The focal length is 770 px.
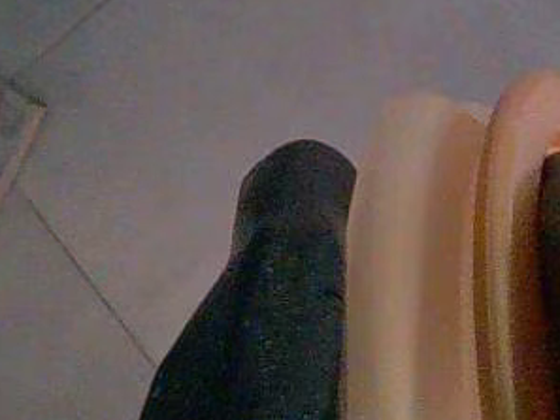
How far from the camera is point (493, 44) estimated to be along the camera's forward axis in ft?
2.126

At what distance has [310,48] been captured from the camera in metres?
0.693

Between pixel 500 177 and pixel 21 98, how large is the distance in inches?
28.84

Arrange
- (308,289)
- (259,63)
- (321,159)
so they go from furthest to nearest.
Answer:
(259,63) → (321,159) → (308,289)

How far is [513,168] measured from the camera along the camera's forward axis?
0.086 metres

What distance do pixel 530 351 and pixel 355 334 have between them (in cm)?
1.7

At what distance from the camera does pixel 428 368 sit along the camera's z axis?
7.3 centimetres

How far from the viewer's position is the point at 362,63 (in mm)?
680

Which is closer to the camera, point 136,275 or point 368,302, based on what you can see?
point 368,302

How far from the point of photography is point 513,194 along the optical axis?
0.083 metres

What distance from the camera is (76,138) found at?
0.752 meters

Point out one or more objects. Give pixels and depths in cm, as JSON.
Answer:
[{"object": "orange container", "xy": [461, 328], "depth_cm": 7.4}]

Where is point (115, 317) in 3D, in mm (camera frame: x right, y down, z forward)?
(-149, 98, 748)

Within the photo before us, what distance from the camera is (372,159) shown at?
93 mm

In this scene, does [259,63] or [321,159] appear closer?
[321,159]

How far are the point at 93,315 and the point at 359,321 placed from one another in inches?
27.73

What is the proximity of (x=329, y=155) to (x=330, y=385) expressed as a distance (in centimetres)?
3.8

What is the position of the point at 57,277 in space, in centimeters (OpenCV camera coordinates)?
(-20.5, 6.2, 75.8)
